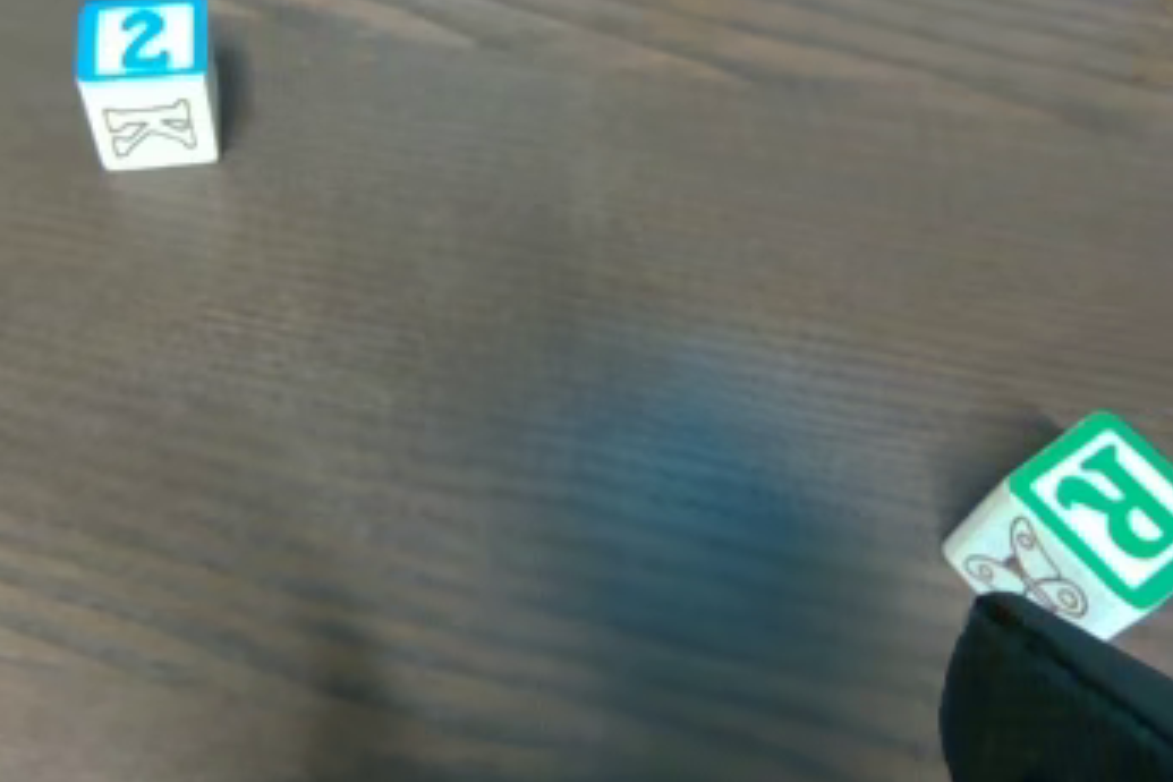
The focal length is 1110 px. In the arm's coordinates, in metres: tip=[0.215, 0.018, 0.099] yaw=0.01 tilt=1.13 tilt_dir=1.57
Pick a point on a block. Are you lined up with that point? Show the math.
Block: pixel (1093, 532)
Going straight down, the gripper lands: below the picture
Offset right in the picture ≈ 0.118 m
Offset up in the picture ≈ 0.050 m
Picture right, in the arm's axes = (cos(yaw), sin(yaw)) = (cos(0.01), sin(0.01)) = (1.000, 0.010)
Picture up, in the arm's axes = (-sin(yaw), cos(yaw)) = (-0.010, 1.000)
Move = offset right × picture right + offset up × picture up = 0.118 × (1.000, 0.010) + 0.050 × (-0.010, 1.000) = (0.117, 0.051) m
New position = tip + move = (0.215, 0.018) + (0.117, 0.051) = (0.332, 0.069) m
Length of the move = √(0.117² + 0.051²) = 0.128 m
Lined up (within 0.02 m)? 0.128 ≥ 0.02, so no
